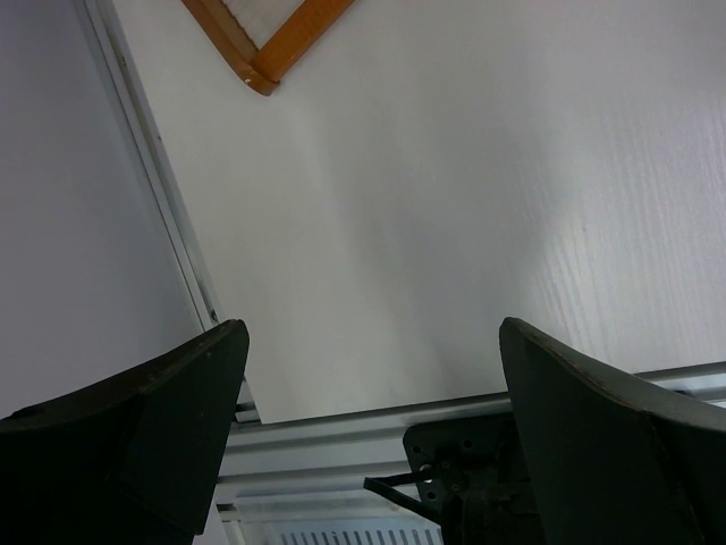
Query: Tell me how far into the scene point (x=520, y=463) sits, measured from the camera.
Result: 27 centimeters.
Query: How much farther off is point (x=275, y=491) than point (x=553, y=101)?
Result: 14 centimeters.
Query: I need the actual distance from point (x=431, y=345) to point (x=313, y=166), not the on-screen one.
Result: 16 centimeters.
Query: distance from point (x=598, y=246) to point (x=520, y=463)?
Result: 14 centimeters.
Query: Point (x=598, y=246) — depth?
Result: 28 centimeters.
